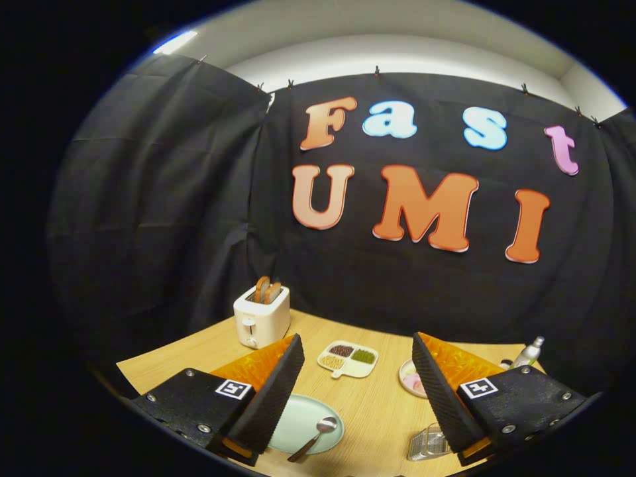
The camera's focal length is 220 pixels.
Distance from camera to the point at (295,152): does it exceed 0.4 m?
Yep.
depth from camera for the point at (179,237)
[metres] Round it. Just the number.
0.92
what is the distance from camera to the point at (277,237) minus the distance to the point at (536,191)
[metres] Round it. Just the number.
0.68
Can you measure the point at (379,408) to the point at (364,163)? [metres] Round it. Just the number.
0.97
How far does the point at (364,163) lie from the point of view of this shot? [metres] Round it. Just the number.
0.85
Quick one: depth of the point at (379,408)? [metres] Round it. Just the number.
0.33
